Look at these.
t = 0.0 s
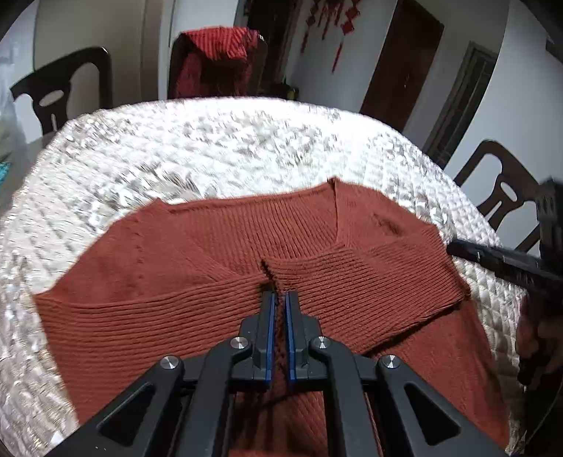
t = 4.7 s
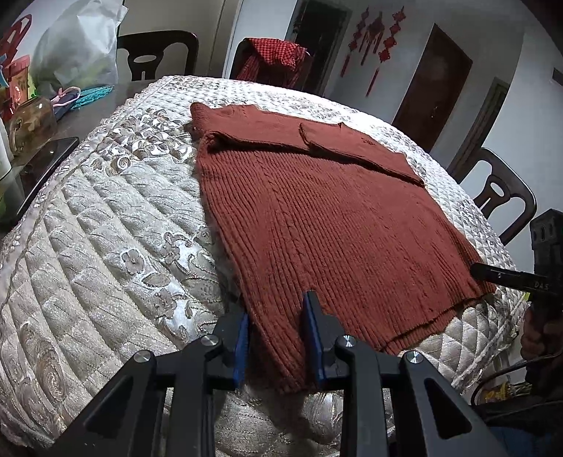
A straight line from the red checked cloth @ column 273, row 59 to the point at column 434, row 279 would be 1.124 meters long.
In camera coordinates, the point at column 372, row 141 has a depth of 0.402 meters.
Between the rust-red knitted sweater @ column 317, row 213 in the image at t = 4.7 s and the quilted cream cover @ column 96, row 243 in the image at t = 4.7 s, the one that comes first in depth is the quilted cream cover.
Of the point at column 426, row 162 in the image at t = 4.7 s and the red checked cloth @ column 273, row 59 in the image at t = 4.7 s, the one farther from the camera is the red checked cloth @ column 273, row 59 in the image at t = 4.7 s.
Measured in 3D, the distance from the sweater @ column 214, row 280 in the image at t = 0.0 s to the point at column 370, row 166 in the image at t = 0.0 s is 0.293 meters.
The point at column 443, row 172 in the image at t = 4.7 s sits 0.515 meters from the camera.
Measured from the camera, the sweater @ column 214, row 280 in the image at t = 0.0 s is 0.142 meters away.
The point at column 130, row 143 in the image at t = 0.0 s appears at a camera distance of 0.250 meters.
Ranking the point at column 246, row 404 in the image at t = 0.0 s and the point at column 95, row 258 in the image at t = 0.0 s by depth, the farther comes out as the point at column 95, row 258 in the image at t = 0.0 s.
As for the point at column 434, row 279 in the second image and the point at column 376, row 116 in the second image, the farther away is the point at column 376, row 116 in the second image.
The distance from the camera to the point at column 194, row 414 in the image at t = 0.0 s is 0.041 meters.
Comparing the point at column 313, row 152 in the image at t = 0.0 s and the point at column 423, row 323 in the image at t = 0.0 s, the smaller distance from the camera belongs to the point at column 423, row 323 in the image at t = 0.0 s.
